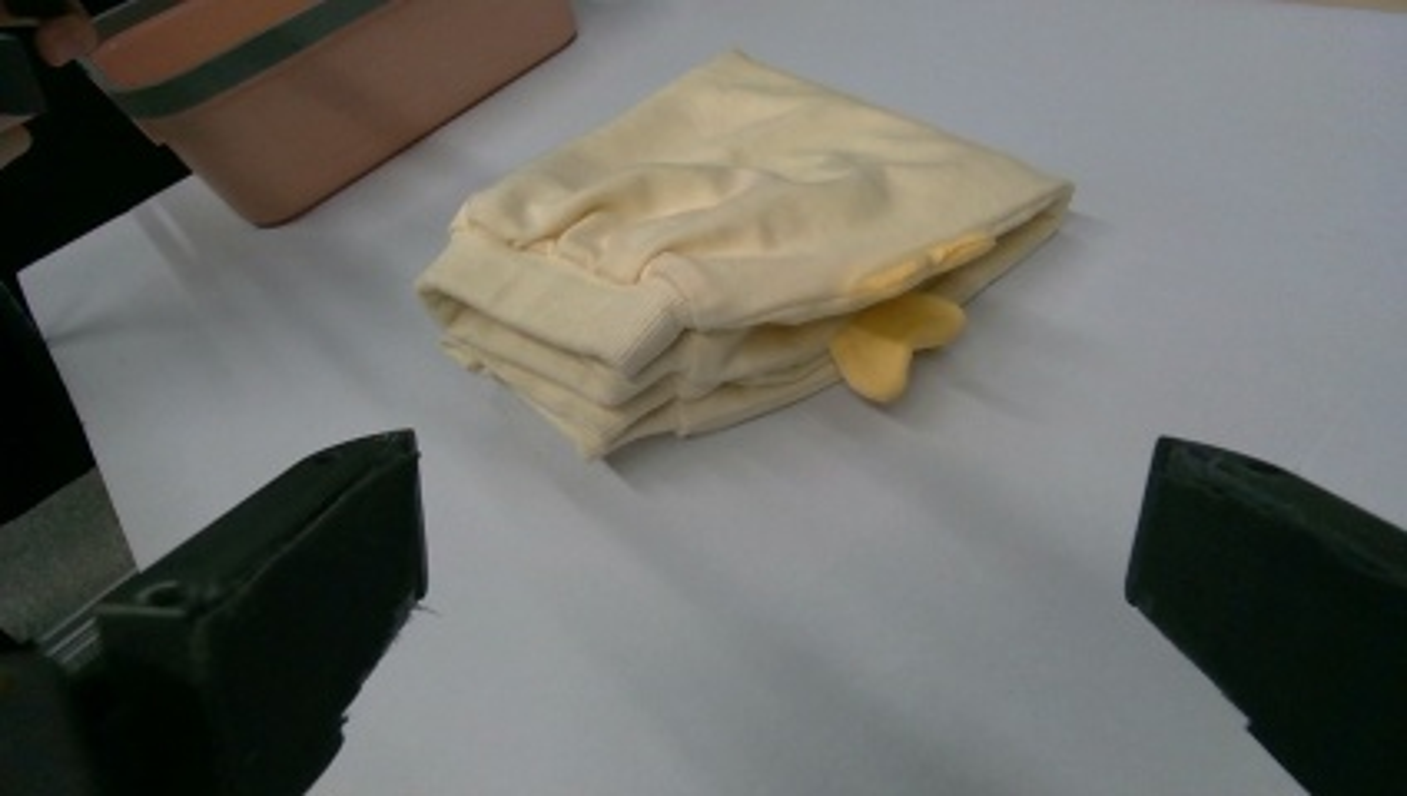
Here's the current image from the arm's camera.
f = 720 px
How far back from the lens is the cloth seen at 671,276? 20.1 centimeters.
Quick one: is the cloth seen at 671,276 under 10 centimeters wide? No.
